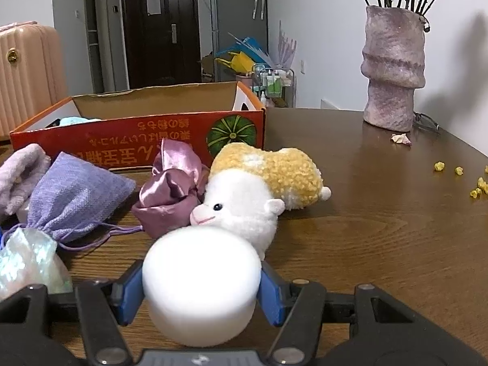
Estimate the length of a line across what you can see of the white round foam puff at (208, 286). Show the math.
True span ≈ 4.7 cm
Endpoints: (143, 286), (258, 286)
Apparent span = 258 − 143 = 115 px
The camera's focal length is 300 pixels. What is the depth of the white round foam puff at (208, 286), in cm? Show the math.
Depth = focal length × true span ÷ apparent span = 300 × 4.7 ÷ 115 = 12.3 cm
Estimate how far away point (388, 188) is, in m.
0.308
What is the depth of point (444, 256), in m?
0.200
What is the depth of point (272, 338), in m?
0.160
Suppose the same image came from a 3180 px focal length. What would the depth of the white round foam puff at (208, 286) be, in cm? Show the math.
Depth = focal length × true span ÷ apparent span = 3180 × 4.7 ÷ 115 = 130.0 cm
